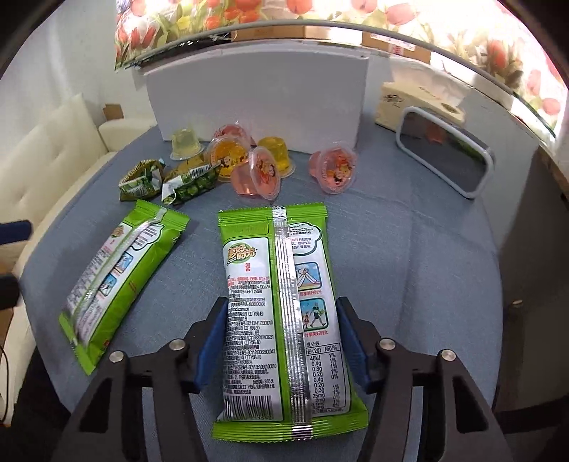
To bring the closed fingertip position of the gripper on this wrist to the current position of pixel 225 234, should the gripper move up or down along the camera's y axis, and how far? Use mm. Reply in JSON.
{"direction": "up", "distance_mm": 44}

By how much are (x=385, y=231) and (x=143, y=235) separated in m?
0.20

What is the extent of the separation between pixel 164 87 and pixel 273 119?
0.530ft

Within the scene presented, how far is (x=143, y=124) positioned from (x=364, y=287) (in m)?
0.97

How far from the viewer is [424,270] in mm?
145

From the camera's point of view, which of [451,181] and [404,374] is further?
[451,181]

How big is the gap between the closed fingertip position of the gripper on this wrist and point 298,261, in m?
0.03

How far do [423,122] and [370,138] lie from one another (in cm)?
8.3

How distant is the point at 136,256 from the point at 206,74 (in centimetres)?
20.5

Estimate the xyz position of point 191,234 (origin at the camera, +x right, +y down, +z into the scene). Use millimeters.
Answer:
(-74, -10, 172)

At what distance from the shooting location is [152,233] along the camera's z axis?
153 millimetres

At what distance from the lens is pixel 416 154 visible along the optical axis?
9.00 inches

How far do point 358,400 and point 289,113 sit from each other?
0.807ft

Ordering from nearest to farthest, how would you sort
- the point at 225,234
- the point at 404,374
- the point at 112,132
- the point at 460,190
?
1. the point at 404,374
2. the point at 225,234
3. the point at 460,190
4. the point at 112,132

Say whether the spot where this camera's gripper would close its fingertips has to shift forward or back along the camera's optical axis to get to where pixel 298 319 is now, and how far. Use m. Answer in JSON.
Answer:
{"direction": "back", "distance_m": 0.028}

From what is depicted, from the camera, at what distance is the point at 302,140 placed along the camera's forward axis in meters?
0.22

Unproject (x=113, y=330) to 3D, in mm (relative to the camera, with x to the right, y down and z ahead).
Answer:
(-122, 62, 116)

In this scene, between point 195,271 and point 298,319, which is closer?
point 298,319

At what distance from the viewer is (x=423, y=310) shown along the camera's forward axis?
12.7 cm

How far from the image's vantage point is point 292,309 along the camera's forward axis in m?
0.10

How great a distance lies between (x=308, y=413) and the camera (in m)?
0.08

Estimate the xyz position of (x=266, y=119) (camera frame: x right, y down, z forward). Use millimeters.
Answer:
(-16, -139, 212)

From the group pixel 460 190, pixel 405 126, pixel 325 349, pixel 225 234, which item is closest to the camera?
pixel 325 349

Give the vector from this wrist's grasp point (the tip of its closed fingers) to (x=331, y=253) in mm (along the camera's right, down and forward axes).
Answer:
(36, -31, 28)

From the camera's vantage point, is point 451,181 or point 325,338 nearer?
point 325,338

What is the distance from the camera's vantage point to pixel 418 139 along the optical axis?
215mm

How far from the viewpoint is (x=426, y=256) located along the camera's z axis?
151mm
